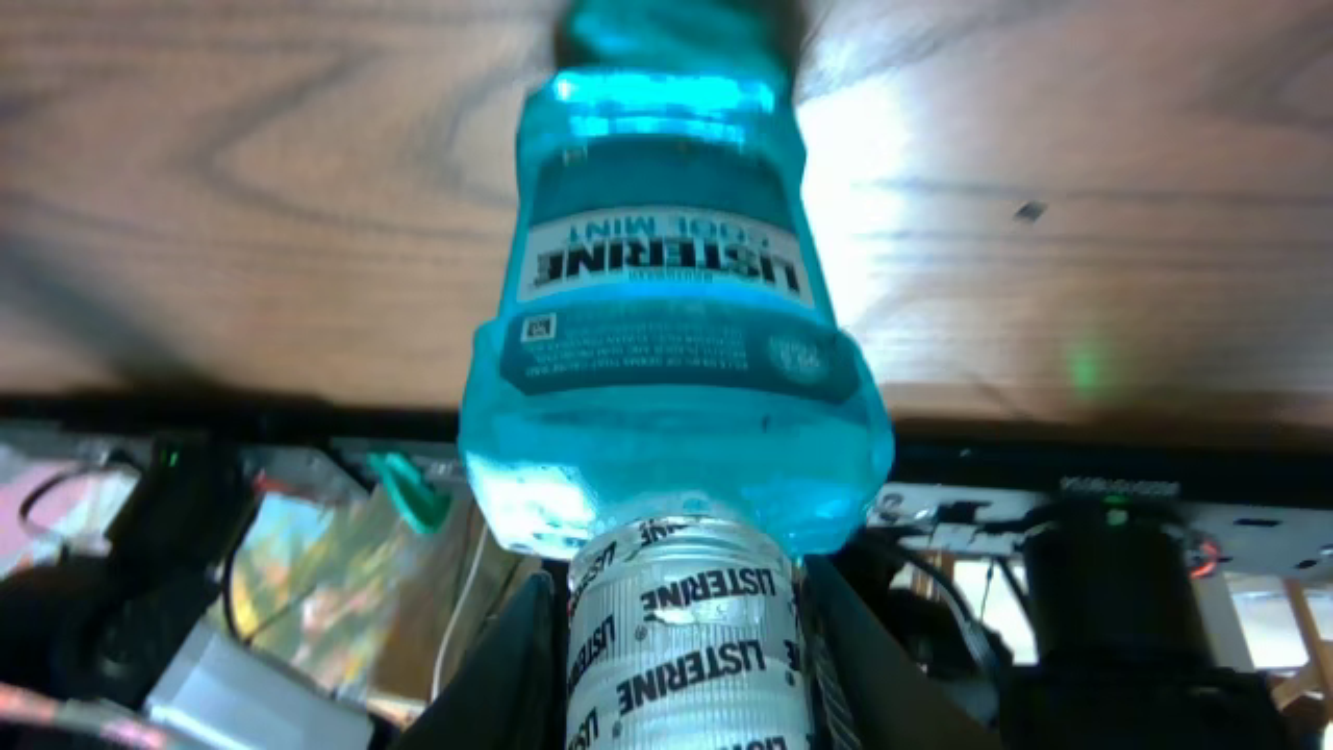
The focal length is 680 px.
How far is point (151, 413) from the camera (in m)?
0.427
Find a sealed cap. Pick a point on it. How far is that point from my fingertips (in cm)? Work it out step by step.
Where the fingertips would meet: pixel (658, 620), depth ~ 9.5 cm
Sealed cap: pixel (684, 623), depth ~ 7.2 cm
Forward = object depth - fingertip depth = 7.2 - 9.5 = -2.3 cm
Right of the fingertips ~ 0.3 cm
Down from the fingertips ~ -0.8 cm
Straight-line distance = sqrt(forward**2 + right**2 + down**2) = sqrt((-2.3)**2 + 0.3**2 + (-0.8)**2) = 2.5 cm
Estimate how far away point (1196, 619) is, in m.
0.264
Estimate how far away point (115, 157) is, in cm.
25.6
